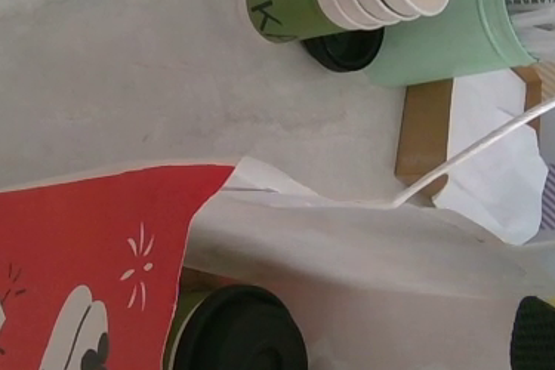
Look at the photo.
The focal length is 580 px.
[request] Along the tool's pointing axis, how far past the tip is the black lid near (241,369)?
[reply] 13.9 centimetres
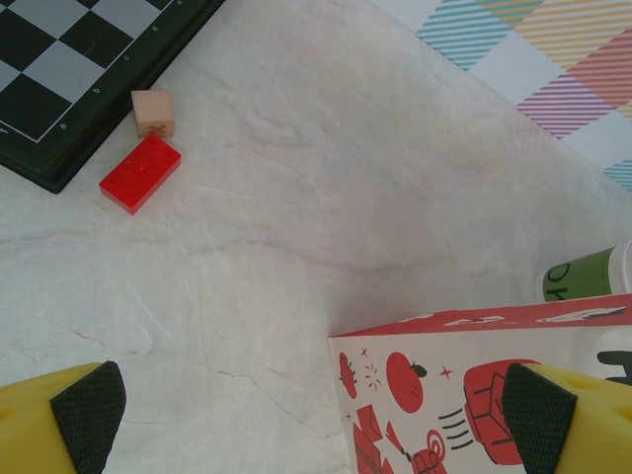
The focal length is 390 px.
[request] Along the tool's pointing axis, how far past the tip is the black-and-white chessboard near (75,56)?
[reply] 26.6 centimetres
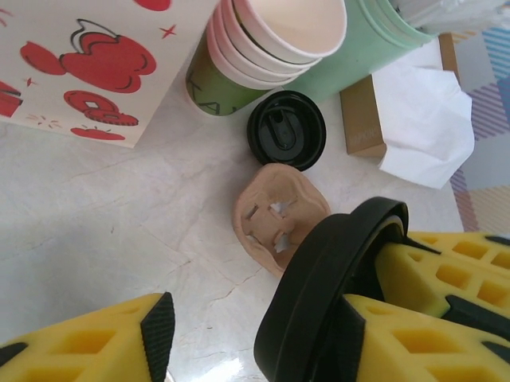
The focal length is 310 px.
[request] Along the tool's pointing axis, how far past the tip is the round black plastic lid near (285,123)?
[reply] 28.5 centimetres
